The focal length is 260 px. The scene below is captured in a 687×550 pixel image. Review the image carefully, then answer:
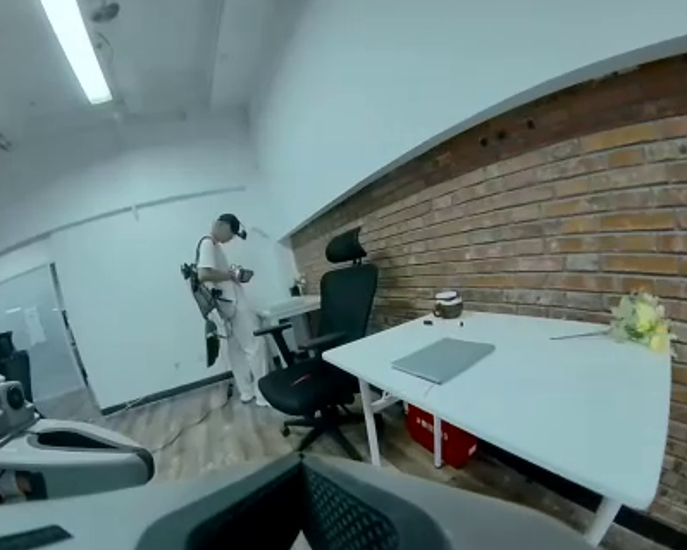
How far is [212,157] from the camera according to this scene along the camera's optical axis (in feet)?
8.874

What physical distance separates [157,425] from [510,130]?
9.893ft

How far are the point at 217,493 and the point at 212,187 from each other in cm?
317.0

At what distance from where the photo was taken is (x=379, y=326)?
1.758 m

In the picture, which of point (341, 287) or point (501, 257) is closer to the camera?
point (501, 257)

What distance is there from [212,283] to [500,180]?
1.802 meters

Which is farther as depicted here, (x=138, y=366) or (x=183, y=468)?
(x=138, y=366)

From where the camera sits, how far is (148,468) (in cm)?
10.9

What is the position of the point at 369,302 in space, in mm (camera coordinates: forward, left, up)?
(1323, -132, -137)

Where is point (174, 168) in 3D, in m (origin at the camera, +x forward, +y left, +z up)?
(2.491, 1.788, 1.251)

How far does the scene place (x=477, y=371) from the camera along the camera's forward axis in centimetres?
50.1

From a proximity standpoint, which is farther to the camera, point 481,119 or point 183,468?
point 183,468

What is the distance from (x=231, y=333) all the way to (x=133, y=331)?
132.8 centimetres

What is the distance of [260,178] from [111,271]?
6.423 feet

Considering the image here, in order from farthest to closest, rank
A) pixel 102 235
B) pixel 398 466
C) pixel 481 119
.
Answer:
1. pixel 102 235
2. pixel 398 466
3. pixel 481 119

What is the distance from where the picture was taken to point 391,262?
1.568 meters

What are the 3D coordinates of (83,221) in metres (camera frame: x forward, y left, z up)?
(1.981, 2.653, 0.710)

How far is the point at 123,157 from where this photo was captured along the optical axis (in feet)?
7.258

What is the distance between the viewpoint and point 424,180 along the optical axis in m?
1.250

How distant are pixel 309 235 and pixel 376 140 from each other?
4.489 ft

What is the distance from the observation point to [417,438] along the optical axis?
4.061 feet

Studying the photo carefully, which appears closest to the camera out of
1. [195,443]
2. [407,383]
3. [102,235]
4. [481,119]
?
[407,383]

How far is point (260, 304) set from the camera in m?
2.851
